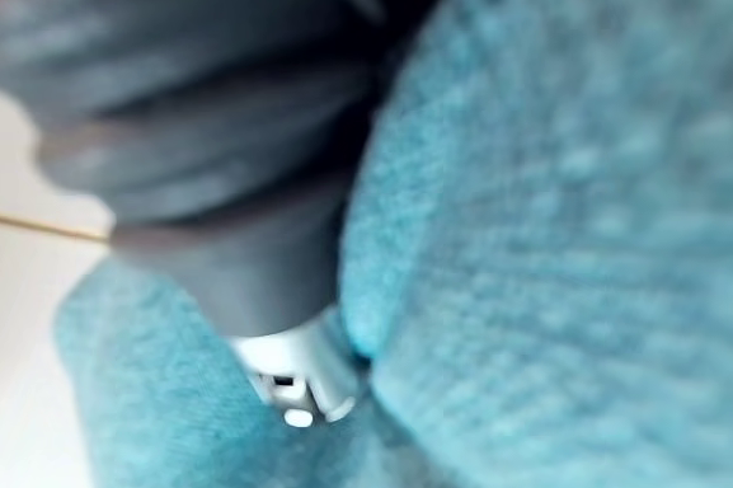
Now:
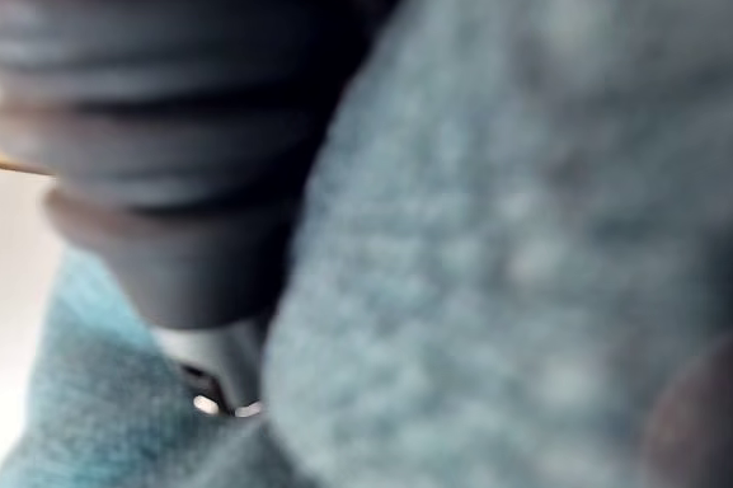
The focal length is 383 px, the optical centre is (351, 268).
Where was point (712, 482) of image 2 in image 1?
out of view
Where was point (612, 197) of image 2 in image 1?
out of view
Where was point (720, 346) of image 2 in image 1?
out of view
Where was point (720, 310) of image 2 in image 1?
out of view
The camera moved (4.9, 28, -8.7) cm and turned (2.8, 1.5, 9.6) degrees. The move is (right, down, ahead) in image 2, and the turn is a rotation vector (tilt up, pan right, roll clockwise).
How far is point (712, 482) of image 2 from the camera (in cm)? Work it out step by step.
Match in image 1: out of view, so can't triangulate
Depth: about 3.3 cm
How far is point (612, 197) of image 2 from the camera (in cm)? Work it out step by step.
Match in image 1: out of view, so can't triangulate
Depth: about 4.1 cm
